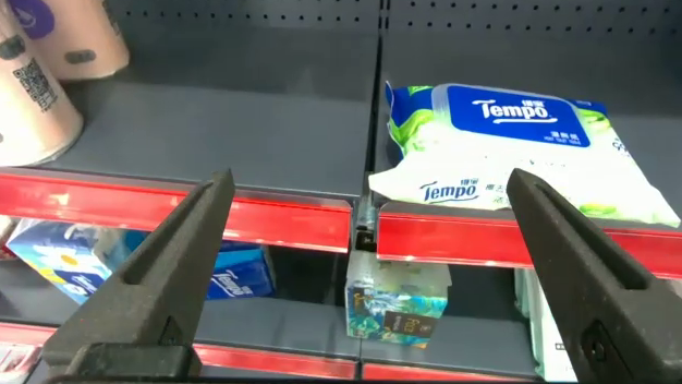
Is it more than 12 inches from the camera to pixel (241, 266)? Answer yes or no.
yes
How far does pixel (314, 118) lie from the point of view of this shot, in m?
0.346 meters
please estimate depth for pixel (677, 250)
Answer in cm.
25.6 centimeters
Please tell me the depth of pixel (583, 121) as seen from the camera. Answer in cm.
26.0 centimeters
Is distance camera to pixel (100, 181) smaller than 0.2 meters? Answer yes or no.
no
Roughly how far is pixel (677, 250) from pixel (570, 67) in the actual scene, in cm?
24.3 centimeters
